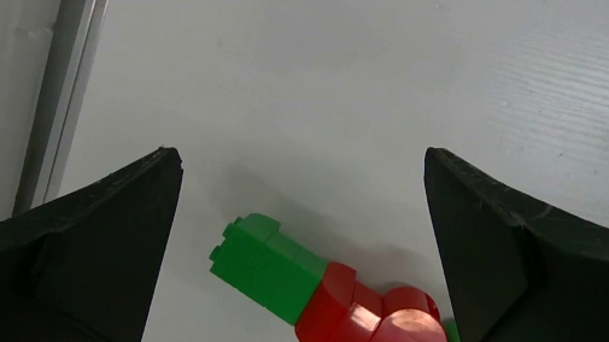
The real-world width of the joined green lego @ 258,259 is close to 1.6 inches.
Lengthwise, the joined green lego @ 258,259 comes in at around 2.4 inches.
